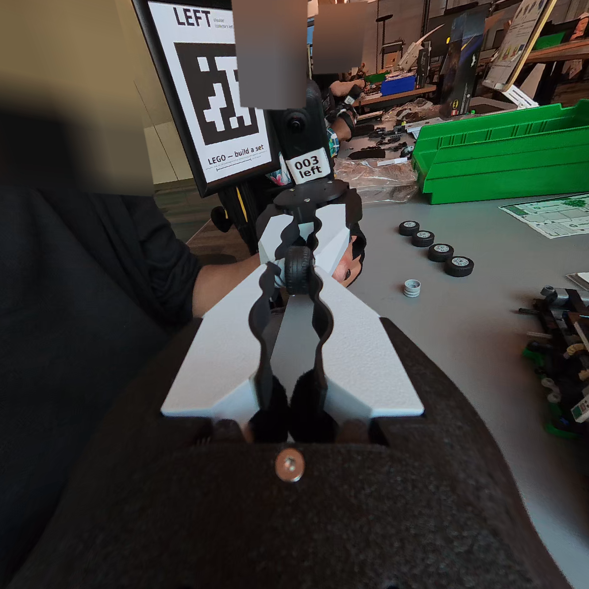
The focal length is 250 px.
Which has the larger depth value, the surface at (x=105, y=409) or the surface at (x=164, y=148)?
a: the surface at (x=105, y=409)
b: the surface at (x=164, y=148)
b
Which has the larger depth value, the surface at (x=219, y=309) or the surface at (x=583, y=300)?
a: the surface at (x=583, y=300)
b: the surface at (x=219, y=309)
a
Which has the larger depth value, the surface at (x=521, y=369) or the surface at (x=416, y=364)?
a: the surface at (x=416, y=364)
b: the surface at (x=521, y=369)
b
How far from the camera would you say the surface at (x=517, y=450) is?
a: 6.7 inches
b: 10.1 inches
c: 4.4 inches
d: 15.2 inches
a
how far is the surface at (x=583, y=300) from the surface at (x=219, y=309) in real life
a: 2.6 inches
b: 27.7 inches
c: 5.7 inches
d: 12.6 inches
d
